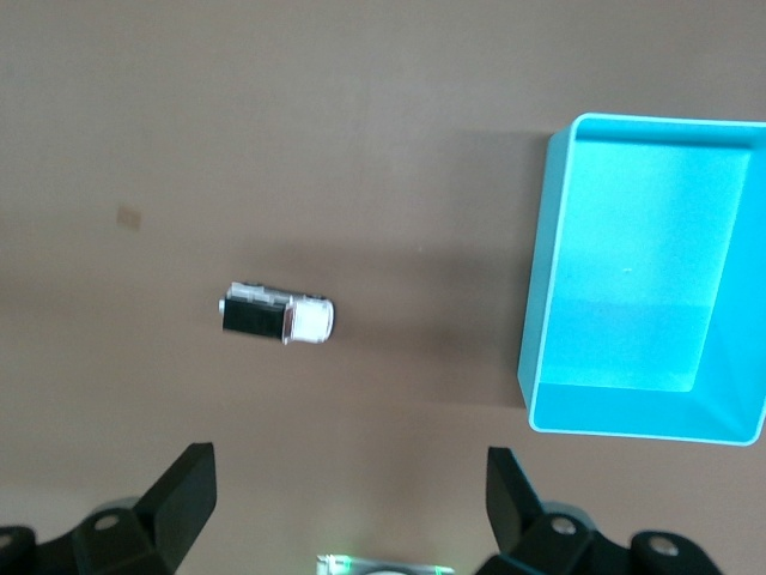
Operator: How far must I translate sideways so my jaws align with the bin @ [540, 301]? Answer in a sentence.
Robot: It's 0.177 m right.
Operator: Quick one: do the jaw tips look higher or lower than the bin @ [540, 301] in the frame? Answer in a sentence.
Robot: In the frame, the jaw tips appear lower than the bin @ [540, 301].
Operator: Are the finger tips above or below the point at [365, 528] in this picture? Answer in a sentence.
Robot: In the picture, the finger tips are above the point at [365, 528].
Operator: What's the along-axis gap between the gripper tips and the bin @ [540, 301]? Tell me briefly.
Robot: Around 0.325 m forward.
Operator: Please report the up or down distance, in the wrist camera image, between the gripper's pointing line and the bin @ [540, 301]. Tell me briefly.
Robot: A correction of 0.009 m up.
